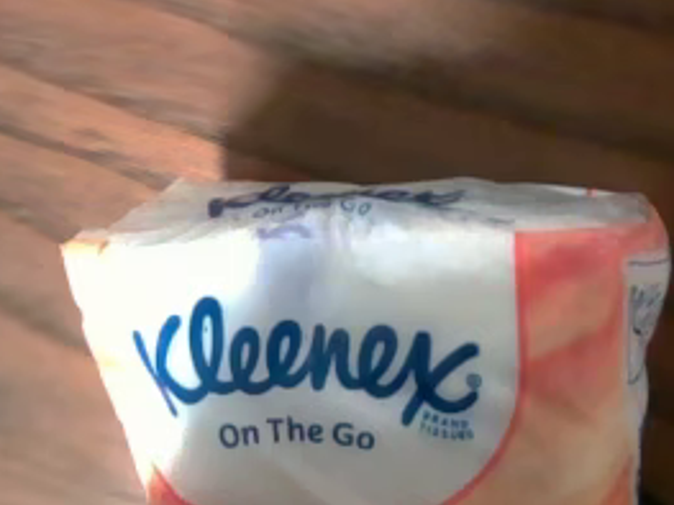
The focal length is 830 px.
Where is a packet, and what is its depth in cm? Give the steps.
Position in the image: (372, 342)
Edge pixels: (131, 447), (636, 447)
Apparent size = 636 - 131 = 505 px
True size ≈ 4.5 cm
Depth = focal length · true size / apparent size = 830 · 4.5 / 505 = 7.4 cm
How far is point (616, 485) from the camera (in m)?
0.073
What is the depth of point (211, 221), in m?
0.077
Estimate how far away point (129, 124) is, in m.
0.103
